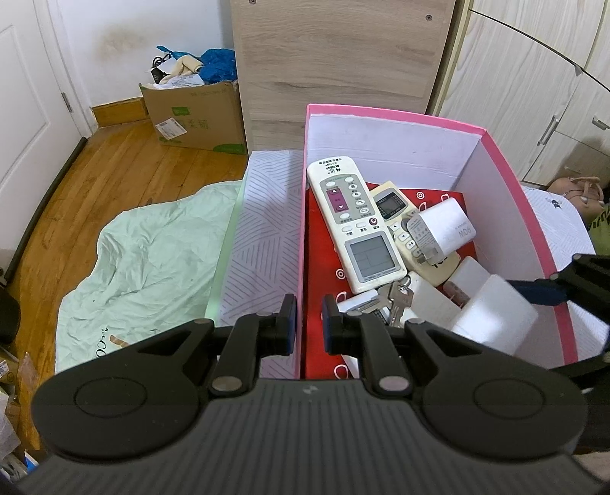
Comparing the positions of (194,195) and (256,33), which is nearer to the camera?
(256,33)

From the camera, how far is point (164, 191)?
0.794 m

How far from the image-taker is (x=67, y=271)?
0.607 meters

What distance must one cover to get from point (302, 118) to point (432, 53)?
1.136ft

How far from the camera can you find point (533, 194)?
0.358 meters

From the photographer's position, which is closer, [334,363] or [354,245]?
[334,363]

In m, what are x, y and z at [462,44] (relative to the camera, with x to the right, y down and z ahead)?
(0.313, -0.388, 0.418)

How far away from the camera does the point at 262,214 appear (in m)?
0.298

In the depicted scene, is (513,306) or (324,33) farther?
(324,33)

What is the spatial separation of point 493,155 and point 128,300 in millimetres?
719

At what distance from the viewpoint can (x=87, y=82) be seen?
831mm

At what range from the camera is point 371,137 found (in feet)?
0.928

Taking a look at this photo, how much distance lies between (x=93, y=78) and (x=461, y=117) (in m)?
1.386

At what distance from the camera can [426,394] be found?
0.173 feet

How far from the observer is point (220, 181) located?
0.813m

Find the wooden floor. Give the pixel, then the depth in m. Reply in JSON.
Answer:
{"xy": [114, 167], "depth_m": 0.858}

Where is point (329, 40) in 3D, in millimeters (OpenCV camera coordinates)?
(44, -399, 482)

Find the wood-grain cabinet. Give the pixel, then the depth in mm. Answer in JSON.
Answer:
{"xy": [336, 53], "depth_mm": 506}

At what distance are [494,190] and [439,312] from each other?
0.465 feet
